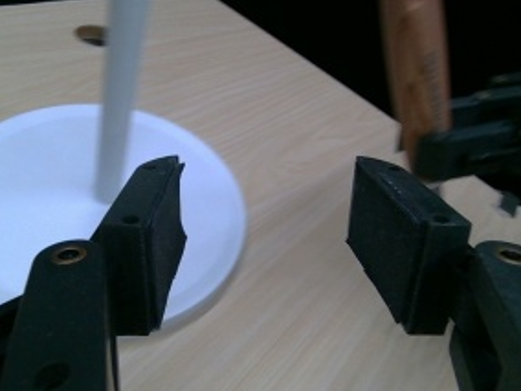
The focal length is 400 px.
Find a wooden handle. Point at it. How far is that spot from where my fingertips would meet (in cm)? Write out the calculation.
Where the fingertips would meet: pixel (274, 215), depth ~ 11.4 cm
Wooden handle: pixel (411, 0), depth ~ 16.2 cm
Forward = object depth - fingertip depth = 16.2 - 11.4 = 4.8 cm
Right of the fingertips ~ 6.1 cm
Down from the fingertips ~ -8.5 cm
Distance = sqrt(forward**2 + right**2 + down**2) = sqrt(4.8**2 + 6.1**2 + (-8.5)**2) = 11.5 cm
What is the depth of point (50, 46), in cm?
41.1
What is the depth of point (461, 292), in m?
0.073
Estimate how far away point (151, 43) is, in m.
0.479
